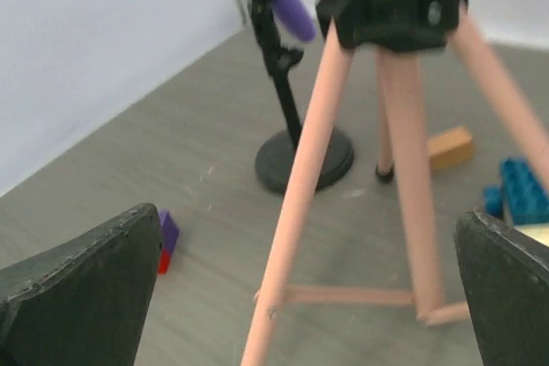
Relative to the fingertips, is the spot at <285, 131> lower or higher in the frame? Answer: higher
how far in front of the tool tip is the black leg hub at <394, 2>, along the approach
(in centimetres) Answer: approximately 9.7 cm
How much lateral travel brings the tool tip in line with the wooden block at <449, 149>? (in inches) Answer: right by 5.4 in
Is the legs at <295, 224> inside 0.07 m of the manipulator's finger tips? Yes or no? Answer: no
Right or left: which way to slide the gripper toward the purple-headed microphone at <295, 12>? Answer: left
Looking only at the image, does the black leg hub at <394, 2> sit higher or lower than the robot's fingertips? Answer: higher
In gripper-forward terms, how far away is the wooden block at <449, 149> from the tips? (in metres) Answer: approximately 0.251 m
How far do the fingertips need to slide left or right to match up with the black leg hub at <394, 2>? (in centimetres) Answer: right by 3.5 cm
